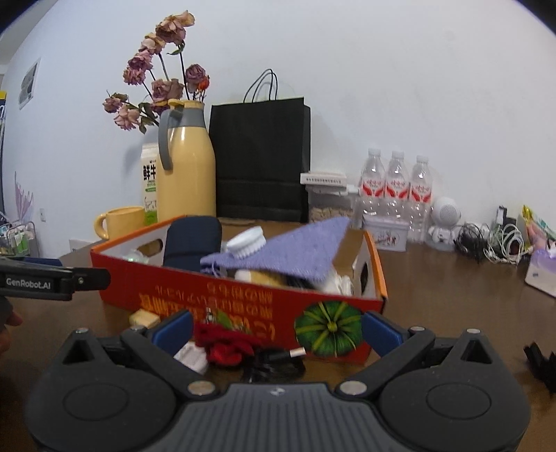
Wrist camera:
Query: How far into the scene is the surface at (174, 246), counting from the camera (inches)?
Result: 11 in
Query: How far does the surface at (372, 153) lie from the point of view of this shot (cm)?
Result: 57 cm
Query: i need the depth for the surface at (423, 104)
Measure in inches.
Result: 20 in
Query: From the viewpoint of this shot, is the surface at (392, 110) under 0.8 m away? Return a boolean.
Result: true
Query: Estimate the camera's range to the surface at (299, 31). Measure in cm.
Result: 53 cm
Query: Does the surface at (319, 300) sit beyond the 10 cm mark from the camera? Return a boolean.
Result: true
